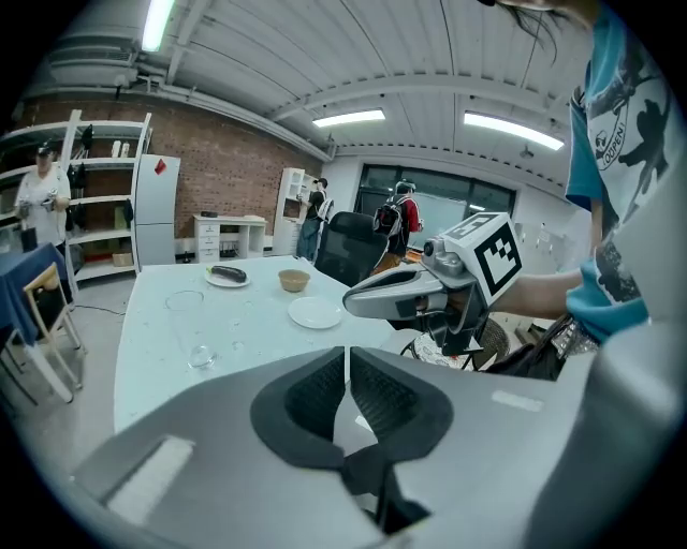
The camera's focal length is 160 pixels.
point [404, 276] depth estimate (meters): 0.20
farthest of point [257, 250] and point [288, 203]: point [288, 203]
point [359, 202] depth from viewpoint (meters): 4.05
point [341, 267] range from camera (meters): 1.18
